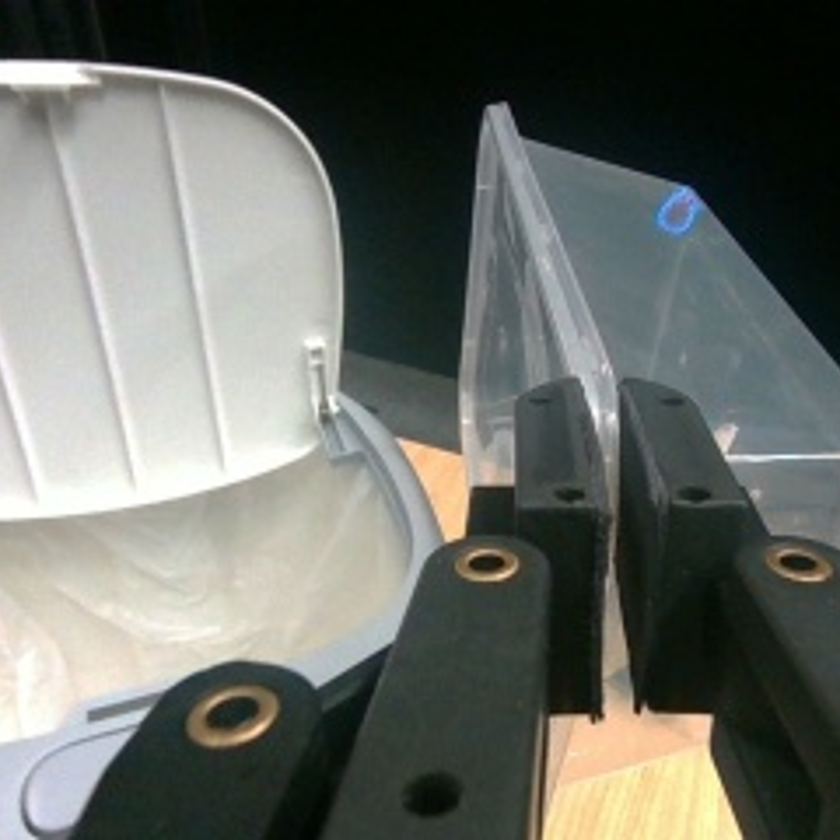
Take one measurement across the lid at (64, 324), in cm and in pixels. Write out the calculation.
Real size ≈ 15.4 cm
Edges: (64, 64), (64, 512)
Size in the image = 512 − 64 = 448 px
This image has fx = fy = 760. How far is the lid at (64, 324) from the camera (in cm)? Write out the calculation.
Distance from the camera = focal length × real size ÷ size in the image = 760 × 15.4 ÷ 448 = 26.1 cm
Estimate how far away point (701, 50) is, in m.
1.093
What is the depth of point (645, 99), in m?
1.148
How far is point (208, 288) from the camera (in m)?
0.272
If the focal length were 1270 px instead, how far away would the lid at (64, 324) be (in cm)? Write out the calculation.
Distance from the camera = focal length × real size ÷ size in the image = 1270 × 15.4 ÷ 448 = 43.7 cm
